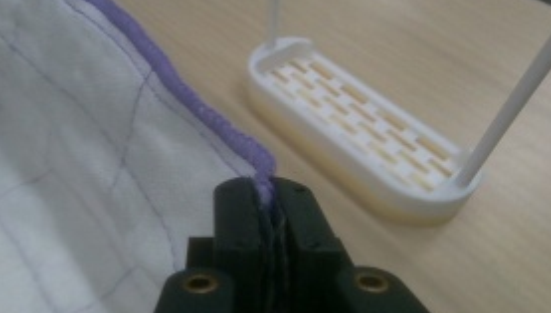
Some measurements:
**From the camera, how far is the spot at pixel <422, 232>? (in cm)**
The camera is separated from the spot at pixel <422, 232> by 25.3cm.

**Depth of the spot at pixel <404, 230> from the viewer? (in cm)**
The spot at pixel <404, 230> lies at roughly 25.2cm from the camera.

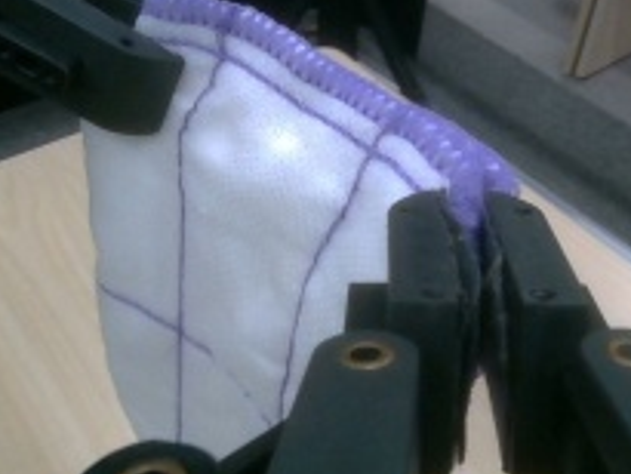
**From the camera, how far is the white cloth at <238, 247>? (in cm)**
The camera is separated from the white cloth at <238, 247> by 16.2cm.

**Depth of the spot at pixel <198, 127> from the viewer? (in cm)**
The spot at pixel <198, 127> lies at roughly 15.9cm from the camera.

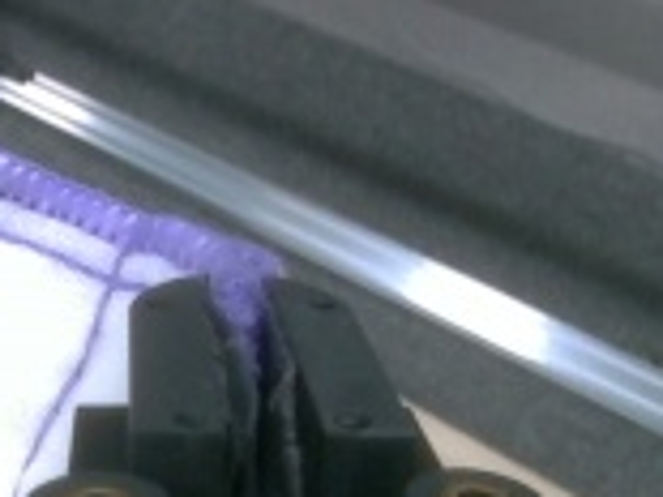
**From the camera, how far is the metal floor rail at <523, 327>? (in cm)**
The camera is separated from the metal floor rail at <523, 327> by 125.9cm.

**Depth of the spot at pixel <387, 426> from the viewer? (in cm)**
The spot at pixel <387, 426> lies at roughly 7.6cm from the camera.

